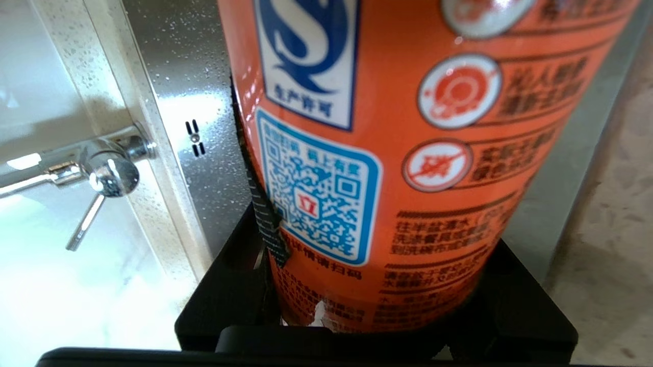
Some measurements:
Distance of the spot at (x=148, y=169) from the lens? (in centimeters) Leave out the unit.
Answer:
49.2
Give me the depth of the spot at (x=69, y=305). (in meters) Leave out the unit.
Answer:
0.487
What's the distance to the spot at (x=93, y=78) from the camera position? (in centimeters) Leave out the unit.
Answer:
40.6
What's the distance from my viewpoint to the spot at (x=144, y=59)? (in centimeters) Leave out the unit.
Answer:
35.1
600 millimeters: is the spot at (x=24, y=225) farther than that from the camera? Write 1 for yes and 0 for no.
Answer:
0
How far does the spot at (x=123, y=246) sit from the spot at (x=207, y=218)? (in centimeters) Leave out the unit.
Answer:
15.7
